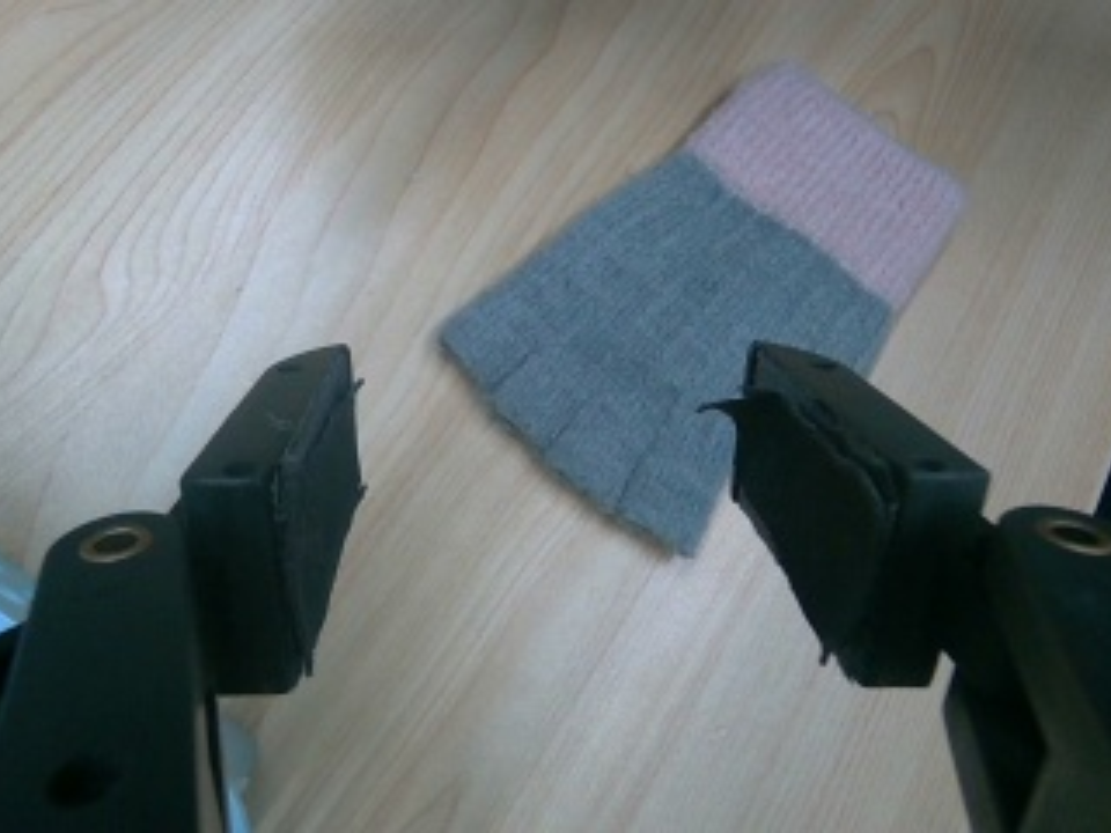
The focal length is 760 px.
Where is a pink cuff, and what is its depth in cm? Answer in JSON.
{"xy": [793, 147], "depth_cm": 25.6}
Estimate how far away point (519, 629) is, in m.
0.199
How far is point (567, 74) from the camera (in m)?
0.252
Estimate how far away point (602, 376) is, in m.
0.218
